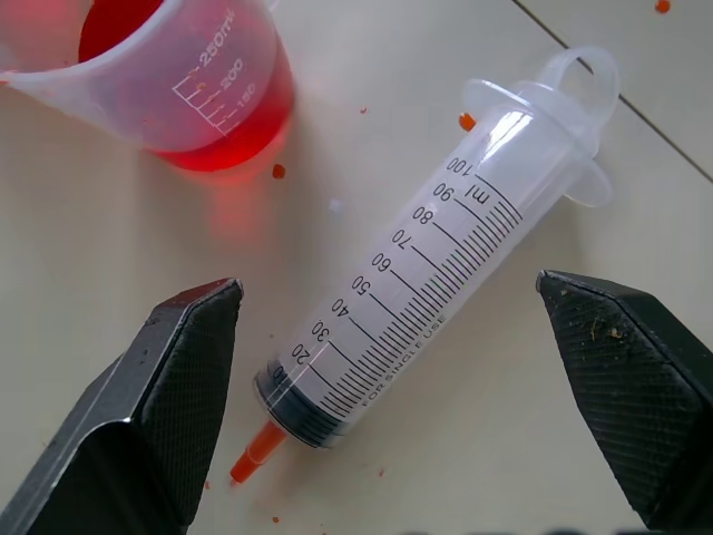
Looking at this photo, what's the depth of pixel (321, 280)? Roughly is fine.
17 cm

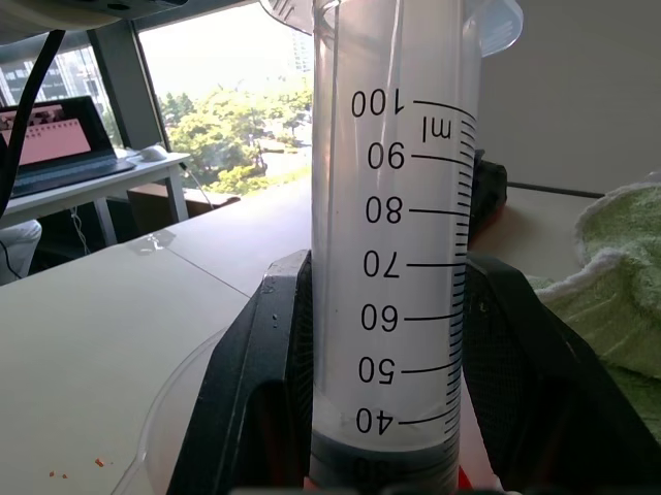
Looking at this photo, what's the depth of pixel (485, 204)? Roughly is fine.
44 cm

